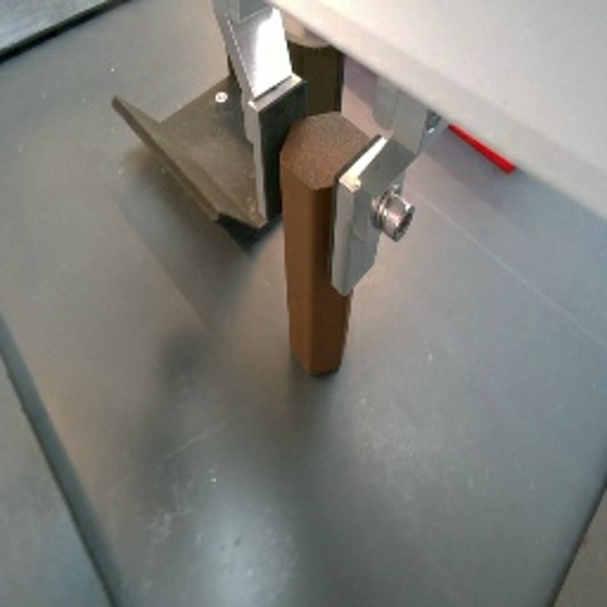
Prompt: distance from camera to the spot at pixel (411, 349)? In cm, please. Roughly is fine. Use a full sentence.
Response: From where the picture was taken, the spot at pixel (411, 349) is about 21 centimeters away.

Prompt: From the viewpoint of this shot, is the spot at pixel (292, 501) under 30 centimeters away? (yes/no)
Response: yes

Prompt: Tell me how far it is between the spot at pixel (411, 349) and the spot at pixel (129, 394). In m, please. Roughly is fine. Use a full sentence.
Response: As the crow flies, the spot at pixel (411, 349) to the spot at pixel (129, 394) is 0.16 meters.

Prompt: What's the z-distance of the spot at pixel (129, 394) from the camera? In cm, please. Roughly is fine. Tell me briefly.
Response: The spot at pixel (129, 394) sits 20 centimeters from the camera.

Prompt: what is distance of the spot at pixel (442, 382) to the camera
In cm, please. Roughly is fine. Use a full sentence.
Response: The distance between the lens and the spot at pixel (442, 382) is 20 centimeters.

